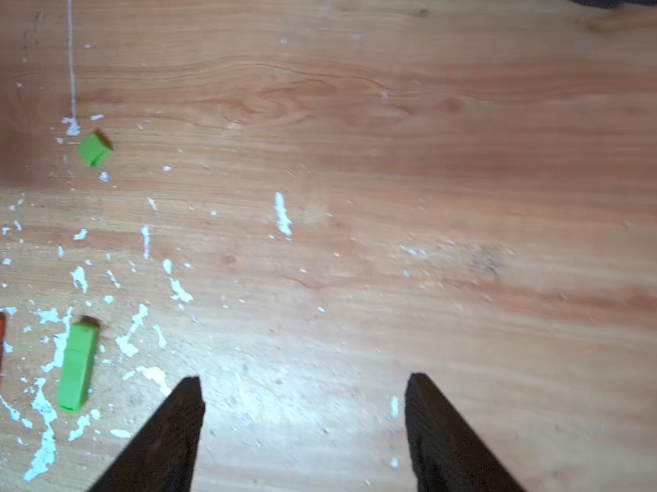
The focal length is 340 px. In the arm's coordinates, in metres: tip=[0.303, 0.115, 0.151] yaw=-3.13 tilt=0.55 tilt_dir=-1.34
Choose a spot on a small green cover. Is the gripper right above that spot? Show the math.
Small green cover: pixel (84, 332)
Spot straight below the gripper: (334, 296)
Gap right in the image ≈ -0.181 m
Gap up in the image ≈ -0.029 m
Image right, in the arm's axes = (cos(yaw), sin(yaw)) = (cos(-3.13), sin(-3.13)) = (-1.000, -0.012)
Image up, in the arm's axes = (-sin(yaw), cos(yaw)) = (0.012, -1.000)
Move = gap right * image right + gap up * image up = -0.181 * (-1.000, -0.012) + (-0.029) * (0.012, -1.000) = (0.181, 0.031) m
New position = tip + move = (0.303, 0.115) + (0.181, 0.031) = (0.484, 0.146) m
Distance to move = sqrt(0.181^2 + 0.031^2) = 0.184 m
Lined up (within 0.02 m)? 0.184 >= 0.02, so no
